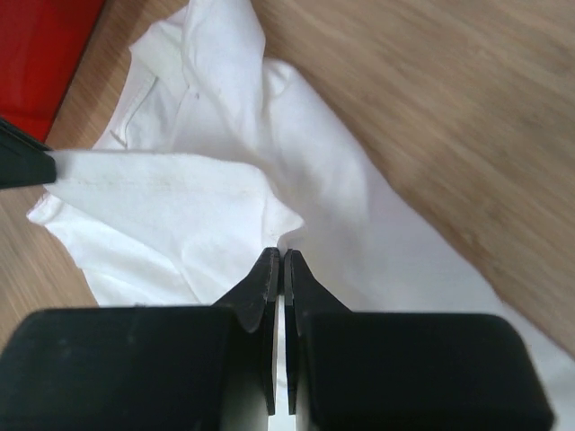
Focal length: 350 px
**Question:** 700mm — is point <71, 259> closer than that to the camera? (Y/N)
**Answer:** Y.

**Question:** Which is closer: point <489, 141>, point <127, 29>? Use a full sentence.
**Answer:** In this photo, of point <489, 141> and point <127, 29>, the one closer to the camera is point <489, 141>.

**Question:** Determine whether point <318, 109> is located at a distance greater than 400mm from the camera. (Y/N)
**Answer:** N.

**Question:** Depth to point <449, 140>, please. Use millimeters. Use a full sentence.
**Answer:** Point <449, 140> has a depth from the camera of 168mm.

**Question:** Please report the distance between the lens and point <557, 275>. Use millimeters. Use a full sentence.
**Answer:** Relative to the camera, point <557, 275> sits at a depth of 150mm.

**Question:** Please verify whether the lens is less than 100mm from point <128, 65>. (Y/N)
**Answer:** N.

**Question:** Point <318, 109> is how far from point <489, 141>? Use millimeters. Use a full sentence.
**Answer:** The Euclidean distance from point <489, 141> to point <318, 109> measures 82mm.

